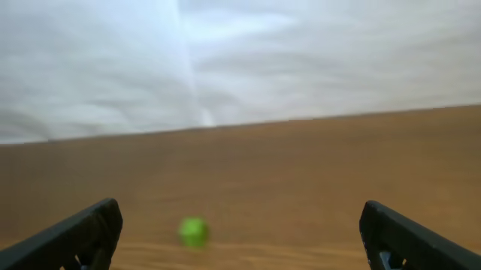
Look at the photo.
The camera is 262 mm above the tabletop.
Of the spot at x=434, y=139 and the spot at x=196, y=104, the spot at x=434, y=139 is lower.
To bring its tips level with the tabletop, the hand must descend 191 mm.
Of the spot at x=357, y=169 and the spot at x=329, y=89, the spot at x=329, y=89 is higher.
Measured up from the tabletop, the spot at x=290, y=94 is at 55 mm.
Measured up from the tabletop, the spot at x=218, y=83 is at 104 mm.
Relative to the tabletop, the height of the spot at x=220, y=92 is 79 mm.
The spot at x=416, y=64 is 94 mm above the tabletop.
